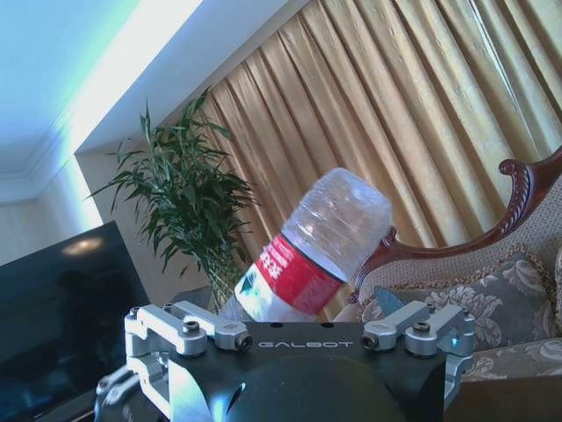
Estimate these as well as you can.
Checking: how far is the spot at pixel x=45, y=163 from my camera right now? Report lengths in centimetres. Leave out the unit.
274.9
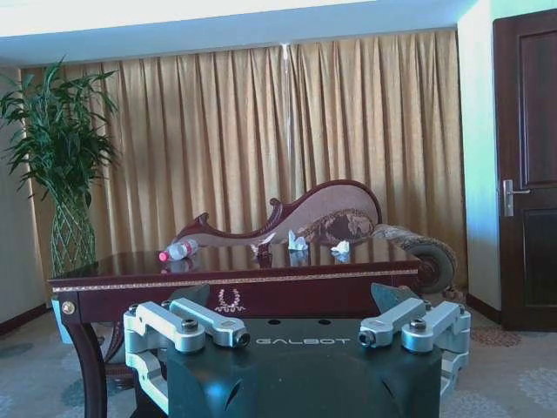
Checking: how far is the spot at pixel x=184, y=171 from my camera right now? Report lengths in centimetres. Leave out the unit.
323.9
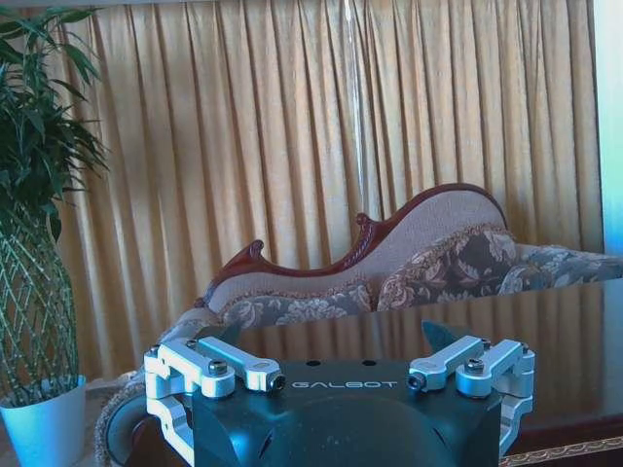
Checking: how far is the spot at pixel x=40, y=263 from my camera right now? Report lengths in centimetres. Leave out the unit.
169.1
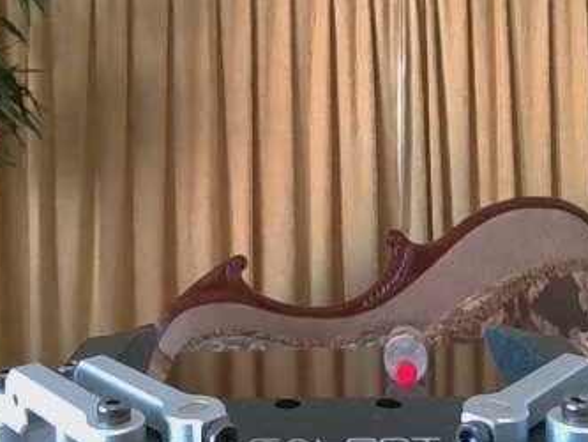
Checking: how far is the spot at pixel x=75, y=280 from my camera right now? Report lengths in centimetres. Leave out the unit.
294.3
